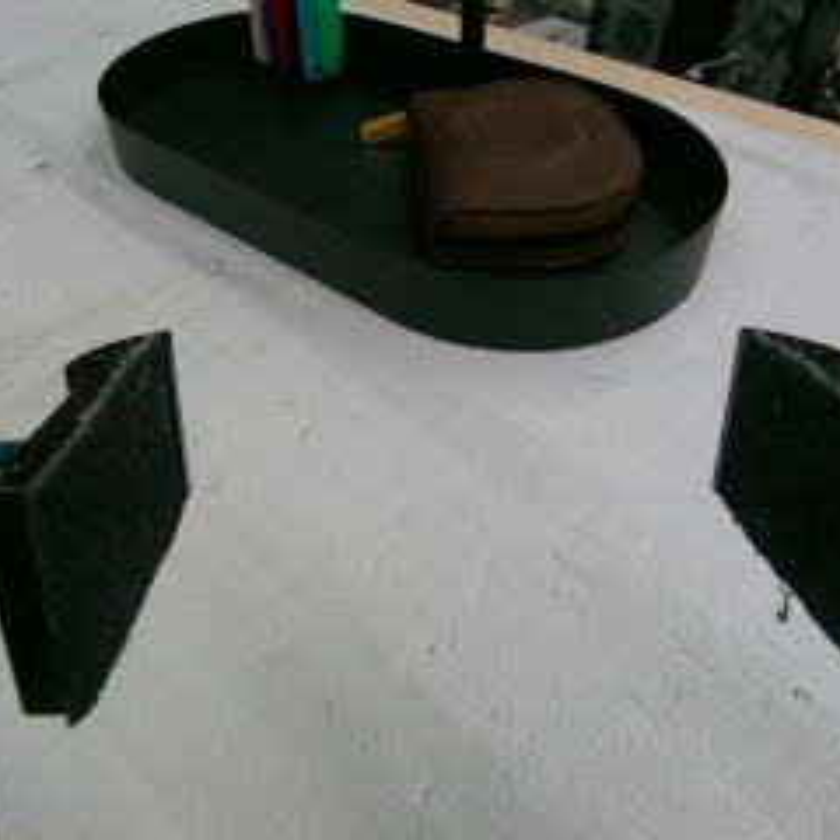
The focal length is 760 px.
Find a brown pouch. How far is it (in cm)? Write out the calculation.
Pixel: (530, 162)
Opposite edges: (418, 175), (638, 175)
Size in the image = 638 - 418 = 220 px
Physical size: about 8.3 cm
Distance = focal length * physical size / size in the image = 760 * 8.3 / 220 = 28.7 cm
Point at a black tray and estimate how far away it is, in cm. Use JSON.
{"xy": [236, 134], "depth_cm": 37.3}
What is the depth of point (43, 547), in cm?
7.3
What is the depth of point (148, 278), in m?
0.295
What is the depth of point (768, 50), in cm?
147.2
